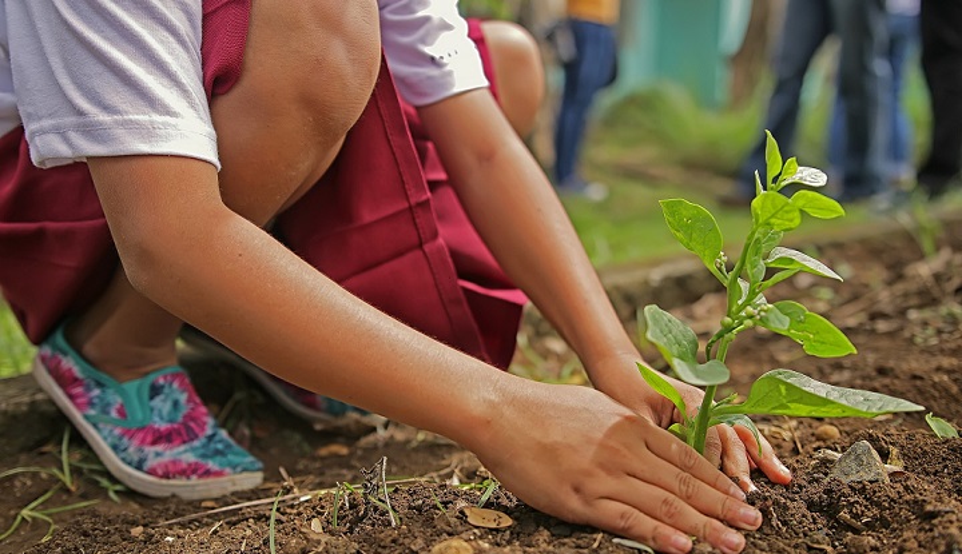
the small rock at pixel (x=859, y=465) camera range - 94.2 cm
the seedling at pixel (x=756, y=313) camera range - 85.9 cm
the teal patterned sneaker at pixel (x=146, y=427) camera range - 110.6 cm
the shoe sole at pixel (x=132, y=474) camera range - 108.9 cm
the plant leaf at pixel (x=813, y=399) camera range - 85.9 cm
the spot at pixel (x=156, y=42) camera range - 88.9 cm
